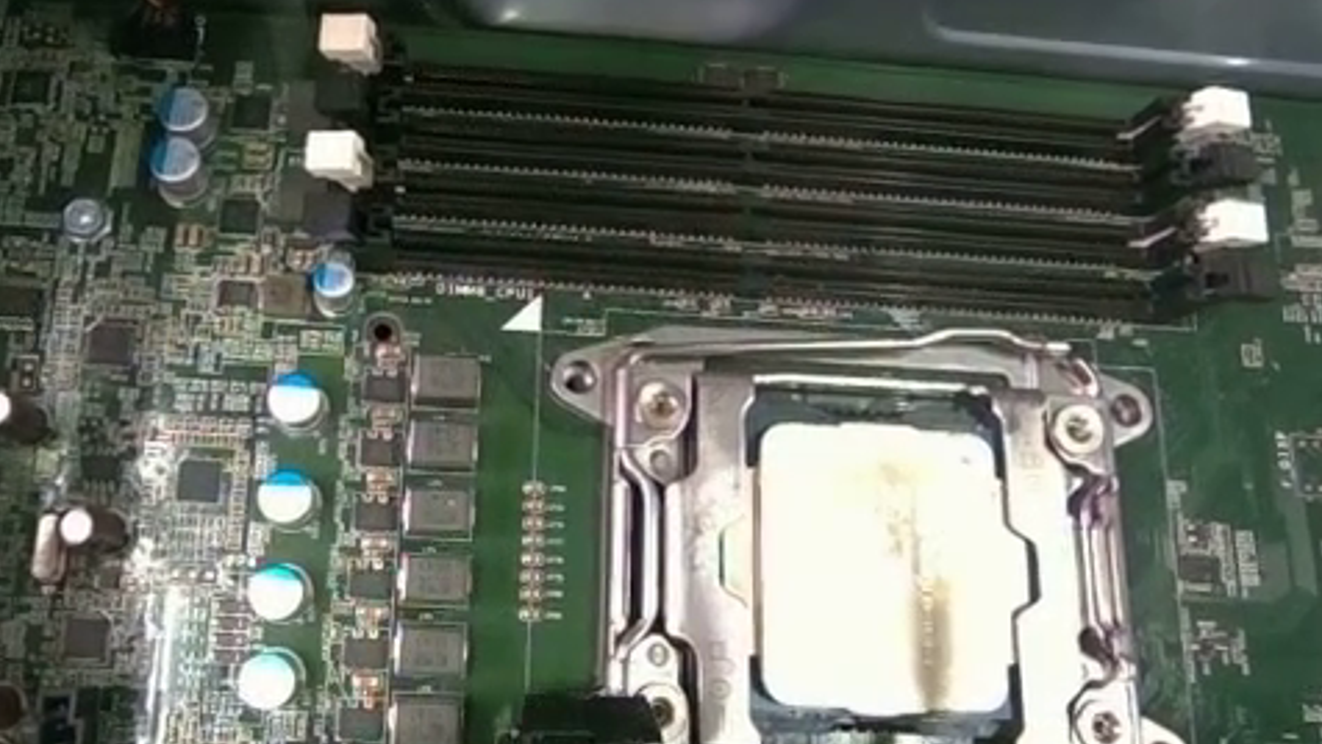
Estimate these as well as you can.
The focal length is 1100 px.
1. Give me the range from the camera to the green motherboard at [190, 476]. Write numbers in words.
seventeen centimetres
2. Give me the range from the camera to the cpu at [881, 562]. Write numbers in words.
seventeen centimetres
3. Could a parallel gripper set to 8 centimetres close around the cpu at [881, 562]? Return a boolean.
true
